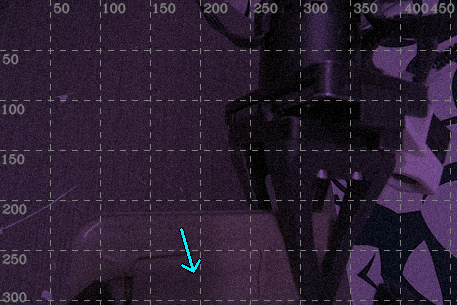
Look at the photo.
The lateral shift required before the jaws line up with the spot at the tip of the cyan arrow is 2.0 centimetres left.
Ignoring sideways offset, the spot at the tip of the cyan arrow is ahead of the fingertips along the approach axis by 1.9 centimetres.
